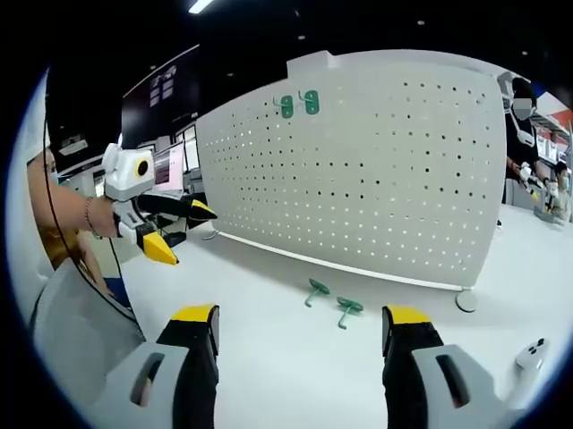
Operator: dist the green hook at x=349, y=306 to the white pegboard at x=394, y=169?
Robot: The direct distance between the green hook at x=349, y=306 and the white pegboard at x=394, y=169 works out to 21.8 centimetres.
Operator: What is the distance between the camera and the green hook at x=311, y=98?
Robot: The green hook at x=311, y=98 lies at roughly 27.3 centimetres from the camera.
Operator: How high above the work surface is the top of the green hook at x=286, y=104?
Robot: The top of the green hook at x=286, y=104 is 33.5 centimetres above the work surface.
